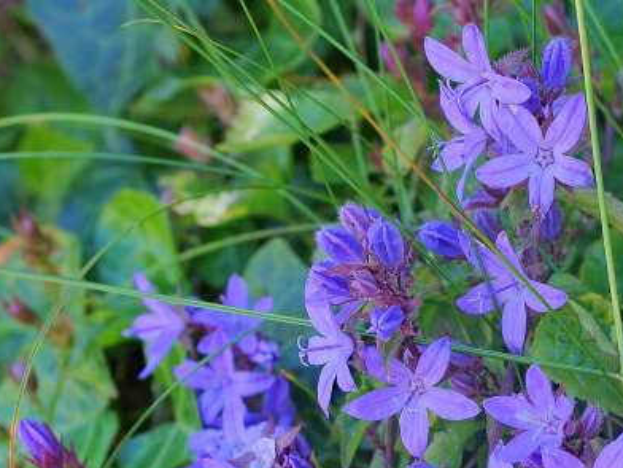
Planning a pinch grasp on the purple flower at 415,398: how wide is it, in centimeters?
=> 2.6
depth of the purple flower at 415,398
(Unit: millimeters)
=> 474
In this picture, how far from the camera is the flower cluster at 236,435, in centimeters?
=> 53.7
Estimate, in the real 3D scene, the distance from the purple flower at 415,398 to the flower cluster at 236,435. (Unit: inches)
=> 3.3
